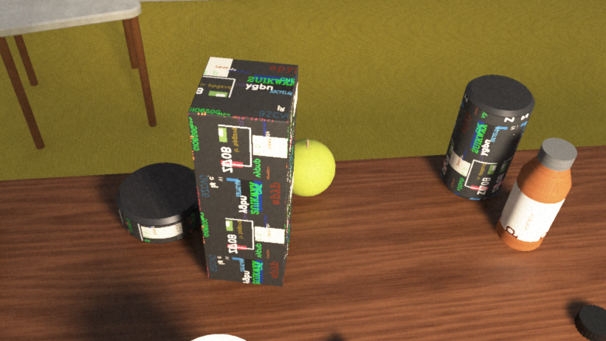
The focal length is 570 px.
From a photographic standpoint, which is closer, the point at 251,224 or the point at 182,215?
the point at 251,224

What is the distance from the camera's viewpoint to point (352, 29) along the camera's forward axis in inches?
102.01

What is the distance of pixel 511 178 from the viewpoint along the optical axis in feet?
2.108

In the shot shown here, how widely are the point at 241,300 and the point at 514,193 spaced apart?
275 mm

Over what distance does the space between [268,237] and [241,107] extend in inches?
5.02

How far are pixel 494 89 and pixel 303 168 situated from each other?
0.656ft

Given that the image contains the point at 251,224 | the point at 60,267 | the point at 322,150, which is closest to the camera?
the point at 251,224

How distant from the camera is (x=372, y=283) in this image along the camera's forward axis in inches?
20.97

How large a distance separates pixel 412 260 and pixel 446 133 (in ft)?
5.285

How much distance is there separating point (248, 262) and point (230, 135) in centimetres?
14.7

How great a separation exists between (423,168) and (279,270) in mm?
230

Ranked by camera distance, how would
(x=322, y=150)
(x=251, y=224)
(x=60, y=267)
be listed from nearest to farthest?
(x=251, y=224)
(x=60, y=267)
(x=322, y=150)

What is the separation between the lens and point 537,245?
22.35 inches

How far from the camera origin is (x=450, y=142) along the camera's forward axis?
0.600 m

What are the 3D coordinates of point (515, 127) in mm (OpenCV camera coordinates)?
(201, -41, 542)

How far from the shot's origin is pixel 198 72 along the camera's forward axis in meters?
2.296

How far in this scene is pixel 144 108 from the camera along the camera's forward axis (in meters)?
2.117

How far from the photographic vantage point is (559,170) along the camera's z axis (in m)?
0.501

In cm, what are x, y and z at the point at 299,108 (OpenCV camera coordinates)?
(-1.4, -23.6, 216.0)

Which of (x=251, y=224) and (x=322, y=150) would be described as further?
(x=322, y=150)

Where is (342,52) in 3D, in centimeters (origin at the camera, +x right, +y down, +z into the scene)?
(17.0, -50.7, 245.2)

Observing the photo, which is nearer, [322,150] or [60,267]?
[60,267]

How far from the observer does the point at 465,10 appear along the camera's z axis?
276.1 cm
